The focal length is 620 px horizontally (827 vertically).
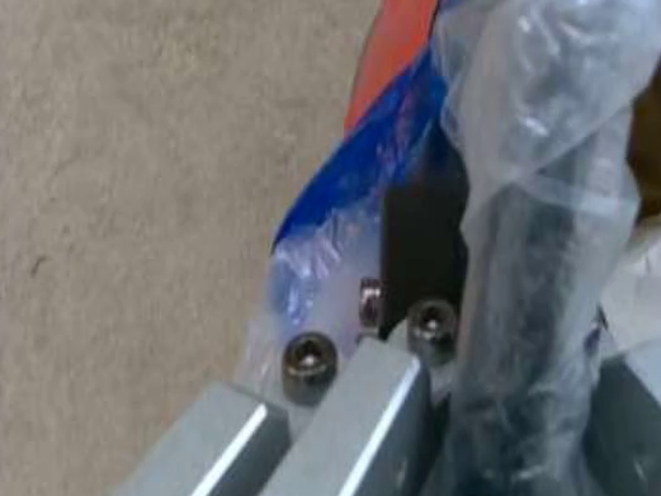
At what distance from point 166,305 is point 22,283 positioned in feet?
0.347

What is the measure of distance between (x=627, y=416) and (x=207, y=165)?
429 mm

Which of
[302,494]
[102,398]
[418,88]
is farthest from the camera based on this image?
[102,398]

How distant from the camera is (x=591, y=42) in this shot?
0.217ft

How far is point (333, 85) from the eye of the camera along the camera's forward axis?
1.614ft

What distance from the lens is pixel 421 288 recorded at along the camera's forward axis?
0.374 feet

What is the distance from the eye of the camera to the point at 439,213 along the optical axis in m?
0.112

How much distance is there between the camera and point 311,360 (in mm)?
109

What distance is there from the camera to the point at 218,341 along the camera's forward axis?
18.57 inches

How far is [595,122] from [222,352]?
0.421 metres

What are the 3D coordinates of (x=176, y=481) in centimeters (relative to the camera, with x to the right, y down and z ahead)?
(-1.8, 2.1, 8.0)

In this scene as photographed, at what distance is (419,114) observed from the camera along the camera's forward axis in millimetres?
139

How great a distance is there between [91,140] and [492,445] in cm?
46.3

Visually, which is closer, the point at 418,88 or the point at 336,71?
the point at 418,88

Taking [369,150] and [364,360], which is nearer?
[364,360]

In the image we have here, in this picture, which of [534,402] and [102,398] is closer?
[534,402]

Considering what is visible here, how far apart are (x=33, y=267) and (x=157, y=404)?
12.1cm

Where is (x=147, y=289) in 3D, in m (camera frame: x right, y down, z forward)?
(-0.133, 0.022, 0.479)

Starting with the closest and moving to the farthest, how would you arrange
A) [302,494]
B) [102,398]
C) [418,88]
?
[302,494] → [418,88] → [102,398]

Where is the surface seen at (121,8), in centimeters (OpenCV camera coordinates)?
(-16.7, -14.6, 50.8)

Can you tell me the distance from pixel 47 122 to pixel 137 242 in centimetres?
10.2

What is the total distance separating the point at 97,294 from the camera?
0.480 metres

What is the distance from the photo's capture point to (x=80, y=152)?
49.4 cm
